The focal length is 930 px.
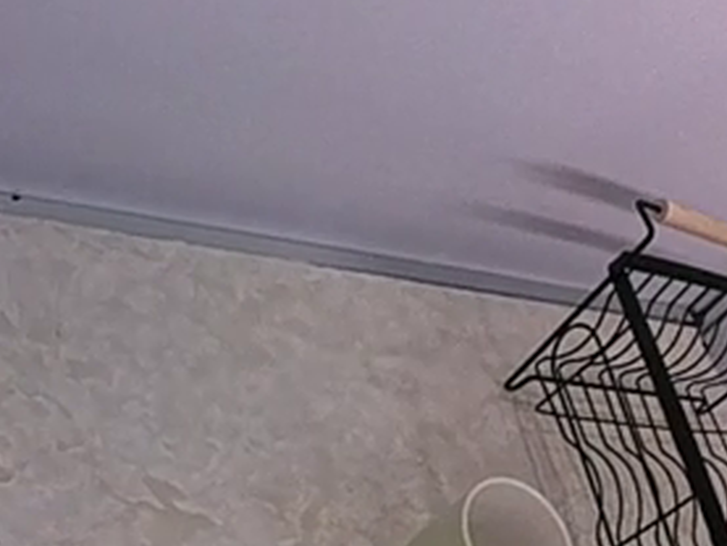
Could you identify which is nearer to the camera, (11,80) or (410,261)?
(11,80)

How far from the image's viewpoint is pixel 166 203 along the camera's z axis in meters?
0.676

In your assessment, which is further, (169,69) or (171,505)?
(169,69)

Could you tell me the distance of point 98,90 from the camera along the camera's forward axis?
575 mm

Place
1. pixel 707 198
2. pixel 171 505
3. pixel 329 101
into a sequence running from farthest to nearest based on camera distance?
1. pixel 707 198
2. pixel 329 101
3. pixel 171 505

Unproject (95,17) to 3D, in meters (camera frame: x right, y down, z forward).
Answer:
(-0.160, -0.155, 0.529)

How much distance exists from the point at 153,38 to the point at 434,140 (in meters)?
0.242

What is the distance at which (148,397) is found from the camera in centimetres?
55.9

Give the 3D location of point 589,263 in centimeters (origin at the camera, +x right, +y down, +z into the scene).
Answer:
(22.7, -0.8, 91.3)

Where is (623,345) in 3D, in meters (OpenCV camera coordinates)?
(0.258, 0.071, 0.895)

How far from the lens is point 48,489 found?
48.3 cm

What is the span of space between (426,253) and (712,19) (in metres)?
0.317

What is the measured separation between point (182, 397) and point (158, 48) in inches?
8.72

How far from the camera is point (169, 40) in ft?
1.840

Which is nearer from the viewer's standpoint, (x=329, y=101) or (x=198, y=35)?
(x=198, y=35)

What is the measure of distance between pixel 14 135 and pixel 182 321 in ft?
0.556

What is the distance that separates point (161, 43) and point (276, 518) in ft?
1.000

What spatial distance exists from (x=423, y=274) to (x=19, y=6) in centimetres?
41.5

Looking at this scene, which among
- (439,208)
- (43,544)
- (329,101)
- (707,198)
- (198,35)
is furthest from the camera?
(707,198)

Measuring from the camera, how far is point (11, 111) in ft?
1.860

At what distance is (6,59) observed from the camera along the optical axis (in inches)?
21.01

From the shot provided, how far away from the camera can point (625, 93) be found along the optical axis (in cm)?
72.1

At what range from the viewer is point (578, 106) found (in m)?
0.720
